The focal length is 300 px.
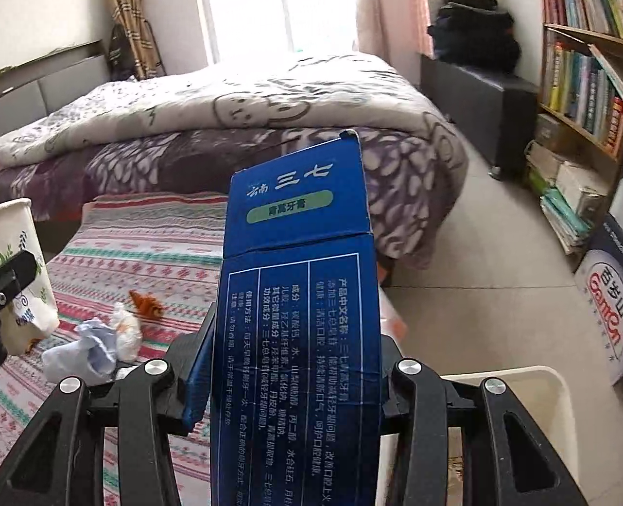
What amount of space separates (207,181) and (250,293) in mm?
500

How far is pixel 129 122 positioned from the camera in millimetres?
609

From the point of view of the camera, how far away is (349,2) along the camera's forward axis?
5.715 ft

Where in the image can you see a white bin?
(547, 386)

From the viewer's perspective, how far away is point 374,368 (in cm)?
7.1

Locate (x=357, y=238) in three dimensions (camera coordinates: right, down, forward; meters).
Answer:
(0.013, -0.004, 0.084)

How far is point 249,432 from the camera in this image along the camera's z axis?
0.249 ft

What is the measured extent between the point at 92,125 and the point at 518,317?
1253mm

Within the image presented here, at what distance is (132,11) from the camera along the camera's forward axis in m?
1.589

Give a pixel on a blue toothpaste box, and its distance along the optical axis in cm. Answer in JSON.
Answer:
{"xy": [300, 308], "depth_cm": 8.4}

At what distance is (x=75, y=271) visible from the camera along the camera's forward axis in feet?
1.302

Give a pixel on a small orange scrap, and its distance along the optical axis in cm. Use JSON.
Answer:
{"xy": [147, 304], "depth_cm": 32.8}

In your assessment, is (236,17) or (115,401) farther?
(236,17)

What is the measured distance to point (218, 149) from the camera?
1.716 ft

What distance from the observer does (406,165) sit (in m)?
0.471

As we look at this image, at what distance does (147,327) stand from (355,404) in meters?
0.340

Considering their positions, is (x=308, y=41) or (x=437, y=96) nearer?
(x=437, y=96)

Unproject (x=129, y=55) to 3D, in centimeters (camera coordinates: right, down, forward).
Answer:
(-144.2, -159.6, 170.1)

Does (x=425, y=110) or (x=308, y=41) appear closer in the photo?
(x=425, y=110)

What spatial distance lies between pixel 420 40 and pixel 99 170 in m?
2.140
